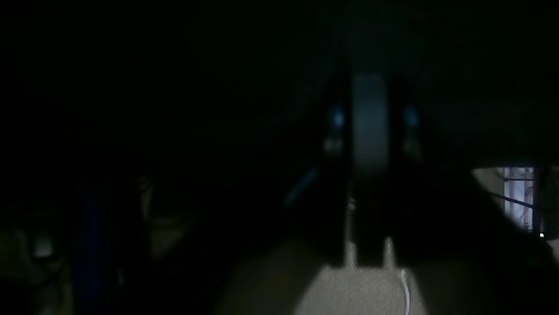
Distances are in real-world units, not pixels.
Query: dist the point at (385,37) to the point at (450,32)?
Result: approx 0.023 m
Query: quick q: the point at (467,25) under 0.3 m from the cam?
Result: Yep.
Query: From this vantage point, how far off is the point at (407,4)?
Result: Roughly 0.147 m from the viewpoint.
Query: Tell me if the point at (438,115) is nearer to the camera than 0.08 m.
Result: Nope.
